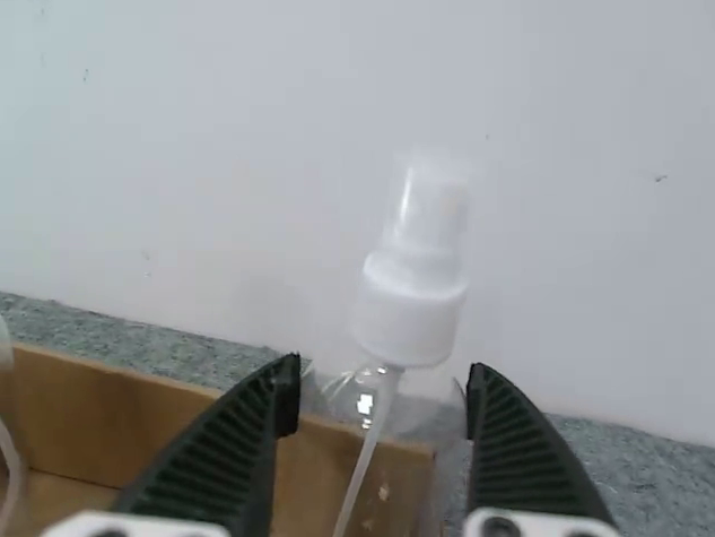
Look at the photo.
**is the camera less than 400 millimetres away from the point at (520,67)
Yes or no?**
yes

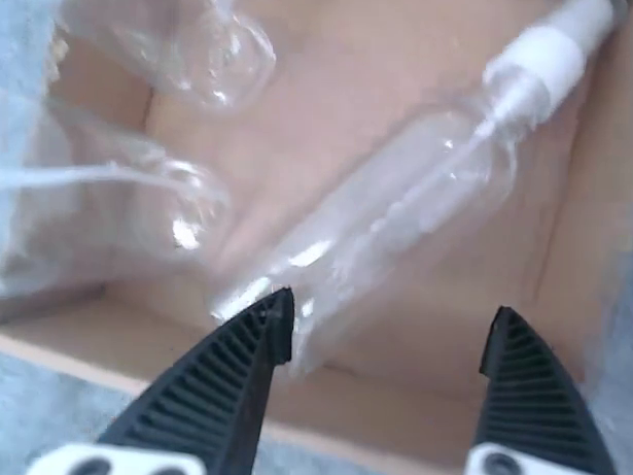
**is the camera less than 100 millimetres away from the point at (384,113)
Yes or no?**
no

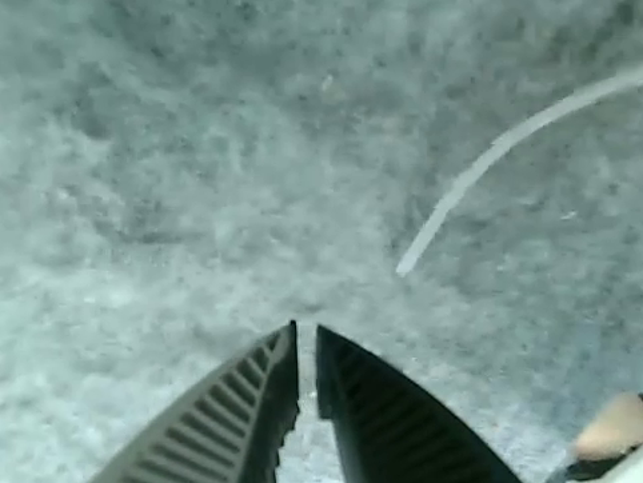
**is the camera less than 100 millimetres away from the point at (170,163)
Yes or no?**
no

